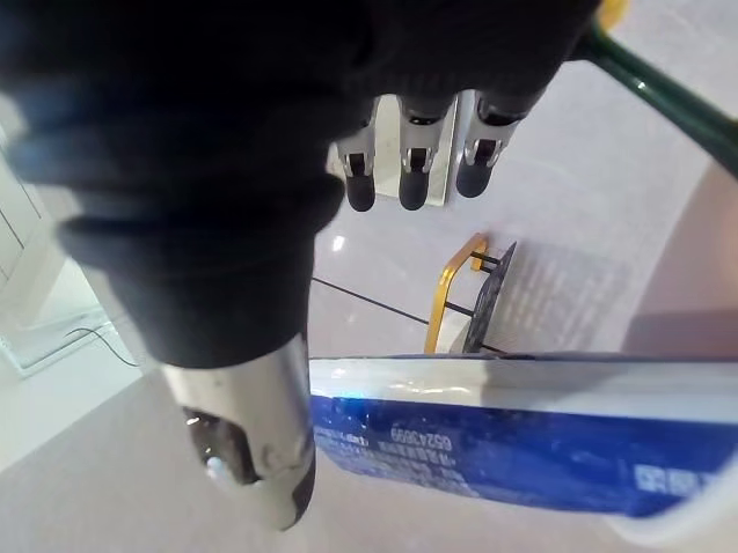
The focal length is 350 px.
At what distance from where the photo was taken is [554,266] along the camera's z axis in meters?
0.436

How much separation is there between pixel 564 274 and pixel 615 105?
0.607 feet

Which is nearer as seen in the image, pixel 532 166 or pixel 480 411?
pixel 480 411

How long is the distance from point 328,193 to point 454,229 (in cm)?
44.0

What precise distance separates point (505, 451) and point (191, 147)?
0.092 meters

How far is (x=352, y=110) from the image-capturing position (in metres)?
0.056

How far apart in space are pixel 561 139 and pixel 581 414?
1.235 feet

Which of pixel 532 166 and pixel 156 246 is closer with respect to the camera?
pixel 156 246

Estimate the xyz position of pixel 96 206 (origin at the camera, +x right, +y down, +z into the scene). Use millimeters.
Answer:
(-33, -9, 42)

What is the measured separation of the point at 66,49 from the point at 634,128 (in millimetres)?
431

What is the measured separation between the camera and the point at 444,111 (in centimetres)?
13.2

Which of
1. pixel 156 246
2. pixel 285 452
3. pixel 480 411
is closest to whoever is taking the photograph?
pixel 156 246

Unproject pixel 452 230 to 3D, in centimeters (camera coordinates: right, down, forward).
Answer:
(11.3, -6.2, 48.2)

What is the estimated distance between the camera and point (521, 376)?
101mm

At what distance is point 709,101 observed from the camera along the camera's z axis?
12.02 inches

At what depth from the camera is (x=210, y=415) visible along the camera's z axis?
0.058 m

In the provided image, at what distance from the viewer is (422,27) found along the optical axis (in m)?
0.046

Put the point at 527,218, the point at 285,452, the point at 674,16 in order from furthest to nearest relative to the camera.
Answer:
the point at 527,218 → the point at 674,16 → the point at 285,452

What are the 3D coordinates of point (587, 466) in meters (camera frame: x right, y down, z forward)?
(0.048, 0.042, 0.077)

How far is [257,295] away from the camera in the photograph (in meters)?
0.056

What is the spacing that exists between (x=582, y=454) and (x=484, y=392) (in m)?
0.028

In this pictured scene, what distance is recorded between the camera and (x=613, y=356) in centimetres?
9.9
